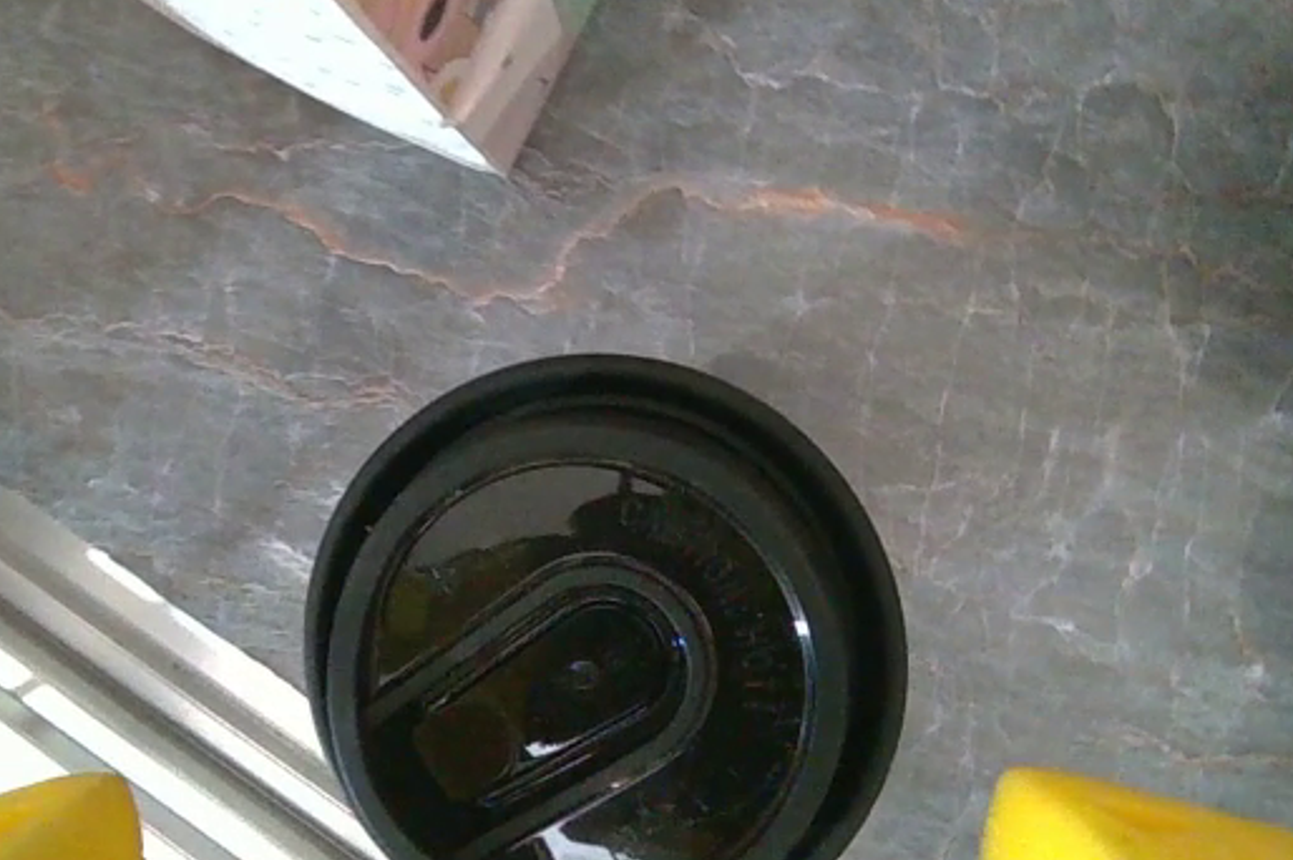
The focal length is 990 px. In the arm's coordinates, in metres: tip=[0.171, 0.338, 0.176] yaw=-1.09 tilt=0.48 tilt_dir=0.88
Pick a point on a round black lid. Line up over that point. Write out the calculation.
Round black lid: at (604, 619)
Spot straight below the gripper: (619, 700)
Gap right in the image: about -0.002 m
Gap up in the image: about 0.011 m
Image right, in the arm's axes = (cos(yaw), sin(yaw)) = (cos(-1.09), sin(-1.09)) = (0.462, -0.887)
Image up, in the arm's axes = (-sin(yaw), cos(yaw)) = (0.887, 0.462)
Move = gap right * image right + gap up * image up = -0.002 * (0.462, -0.887) + 0.011 * (0.887, 0.462) = (0.009, 0.007) m
New position = tip + move = (0.171, 0.338) + (0.009, 0.007) = (0.180, 0.345) m
Distance to move = sqrt(0.009^2 + 0.007^2) = 0.011 m
Lined up before moving (within 0.02 m)? 0.011 < 0.02, so yes
